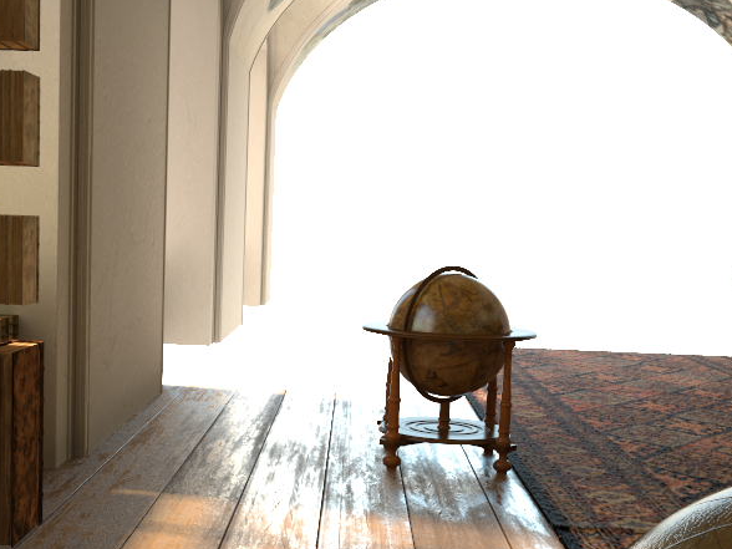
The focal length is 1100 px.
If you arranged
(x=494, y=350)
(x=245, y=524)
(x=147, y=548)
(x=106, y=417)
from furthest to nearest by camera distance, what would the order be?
(x=106, y=417) → (x=494, y=350) → (x=245, y=524) → (x=147, y=548)

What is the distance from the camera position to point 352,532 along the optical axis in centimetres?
608

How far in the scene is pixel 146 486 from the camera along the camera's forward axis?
22.7 feet

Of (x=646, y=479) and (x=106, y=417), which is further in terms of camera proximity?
(x=106, y=417)

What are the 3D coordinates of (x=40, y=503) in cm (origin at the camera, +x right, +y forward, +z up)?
(-104, 345, -73)

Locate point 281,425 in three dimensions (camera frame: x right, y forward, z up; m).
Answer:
(-0.72, 9.30, -1.28)

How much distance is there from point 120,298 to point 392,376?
245 cm

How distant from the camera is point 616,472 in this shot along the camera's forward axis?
788 centimetres

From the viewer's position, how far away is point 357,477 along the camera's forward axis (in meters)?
7.46

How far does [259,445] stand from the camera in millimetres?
8398

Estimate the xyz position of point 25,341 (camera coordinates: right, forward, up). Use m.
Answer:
(-1.08, 3.47, -0.21)

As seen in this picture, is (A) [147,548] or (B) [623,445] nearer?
(A) [147,548]

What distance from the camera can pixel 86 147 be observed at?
7622 mm

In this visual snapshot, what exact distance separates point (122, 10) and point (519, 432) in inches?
184

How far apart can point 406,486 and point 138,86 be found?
4.22 m

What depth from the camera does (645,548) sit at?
1.48m

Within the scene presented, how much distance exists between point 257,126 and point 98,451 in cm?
1558

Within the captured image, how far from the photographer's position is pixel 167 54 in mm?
10647

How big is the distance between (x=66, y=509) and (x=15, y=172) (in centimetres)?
231

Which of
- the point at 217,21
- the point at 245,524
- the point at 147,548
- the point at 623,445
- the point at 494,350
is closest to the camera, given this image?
the point at 147,548

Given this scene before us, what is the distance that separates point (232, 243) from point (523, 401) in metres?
6.96

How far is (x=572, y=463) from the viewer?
8095 millimetres

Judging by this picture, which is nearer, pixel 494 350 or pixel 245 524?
pixel 245 524
